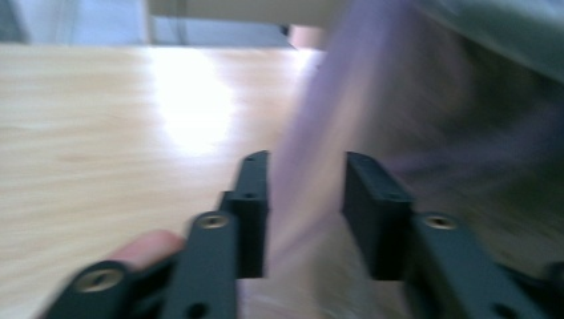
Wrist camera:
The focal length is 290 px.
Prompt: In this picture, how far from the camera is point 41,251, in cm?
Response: 19.5 cm

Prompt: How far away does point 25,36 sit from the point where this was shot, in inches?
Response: 53.1 in

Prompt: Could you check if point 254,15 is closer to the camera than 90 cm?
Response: no

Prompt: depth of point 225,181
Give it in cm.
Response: 27.6 cm

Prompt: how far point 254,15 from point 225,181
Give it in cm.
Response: 147.1 cm

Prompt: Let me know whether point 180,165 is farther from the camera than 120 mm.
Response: yes

